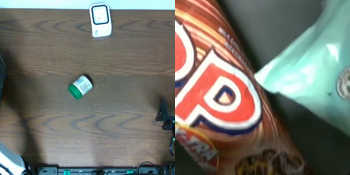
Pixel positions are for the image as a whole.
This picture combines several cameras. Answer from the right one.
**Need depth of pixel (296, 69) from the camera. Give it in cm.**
10 centimeters

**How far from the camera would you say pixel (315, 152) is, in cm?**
13 centimeters

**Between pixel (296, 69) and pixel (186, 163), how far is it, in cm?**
7 centimeters

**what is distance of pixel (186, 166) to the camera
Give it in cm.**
12 centimeters

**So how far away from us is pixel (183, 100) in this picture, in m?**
0.09 meters

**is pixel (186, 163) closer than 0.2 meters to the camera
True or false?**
True

